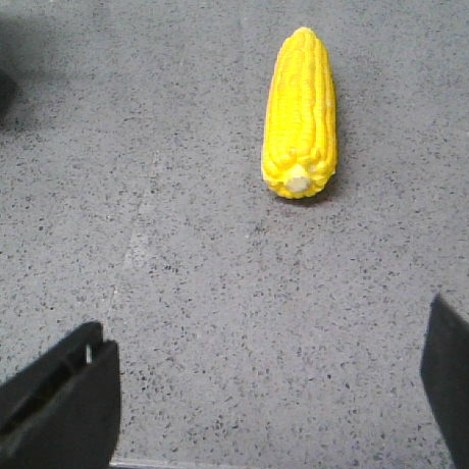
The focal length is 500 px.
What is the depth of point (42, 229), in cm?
33.6
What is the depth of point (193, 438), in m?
0.250
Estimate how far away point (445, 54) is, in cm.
44.5
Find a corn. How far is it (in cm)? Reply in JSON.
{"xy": [300, 154], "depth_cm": 30.8}
